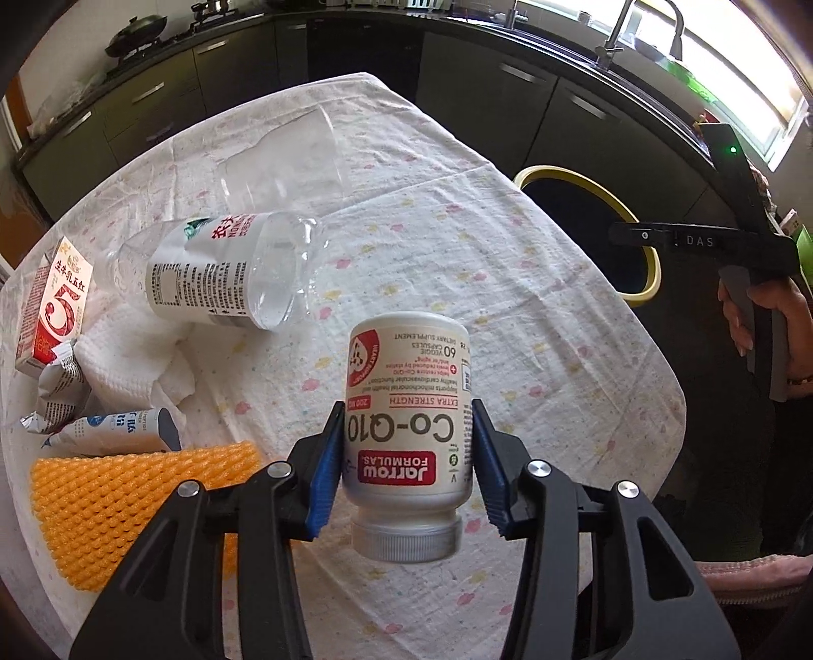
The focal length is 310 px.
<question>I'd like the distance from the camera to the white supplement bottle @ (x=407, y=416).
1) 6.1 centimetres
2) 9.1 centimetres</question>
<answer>2</answer>
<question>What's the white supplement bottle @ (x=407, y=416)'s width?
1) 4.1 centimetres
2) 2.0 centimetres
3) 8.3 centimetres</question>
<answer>1</answer>
